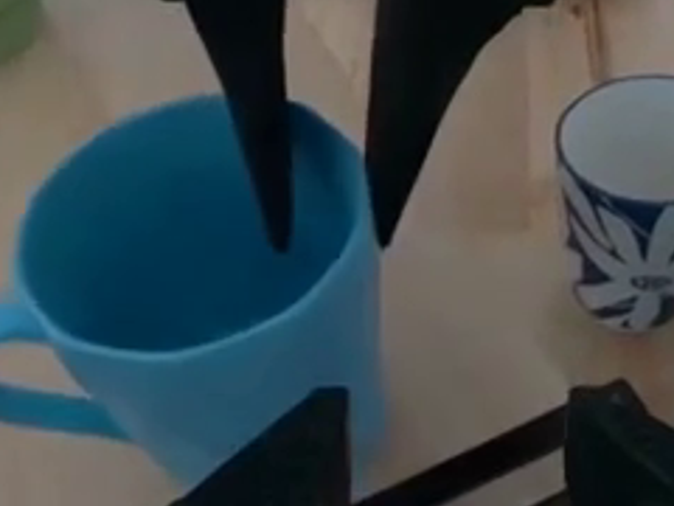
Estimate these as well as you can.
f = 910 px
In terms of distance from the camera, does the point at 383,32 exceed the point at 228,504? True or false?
true
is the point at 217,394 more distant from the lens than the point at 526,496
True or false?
false
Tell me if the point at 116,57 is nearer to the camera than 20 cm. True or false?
false
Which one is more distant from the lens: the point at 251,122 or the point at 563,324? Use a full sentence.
Of the pair the point at 251,122 and the point at 563,324, the one farther out is the point at 563,324.
